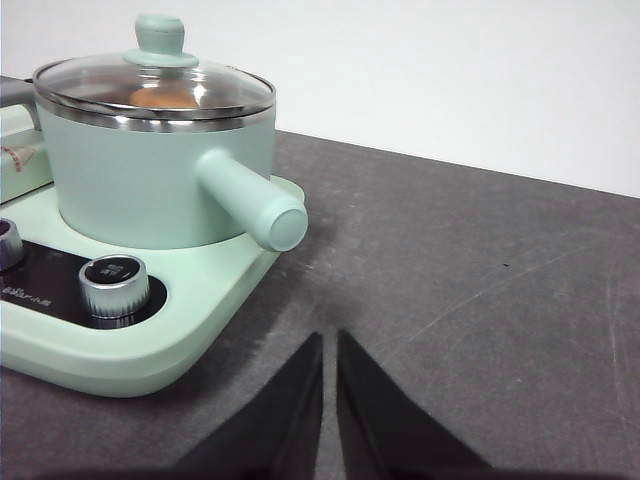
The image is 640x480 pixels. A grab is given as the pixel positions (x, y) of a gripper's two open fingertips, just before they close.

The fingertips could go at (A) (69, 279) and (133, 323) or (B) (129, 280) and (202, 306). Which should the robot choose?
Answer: A

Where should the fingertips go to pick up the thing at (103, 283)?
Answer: [[57, 301], [169, 285]]

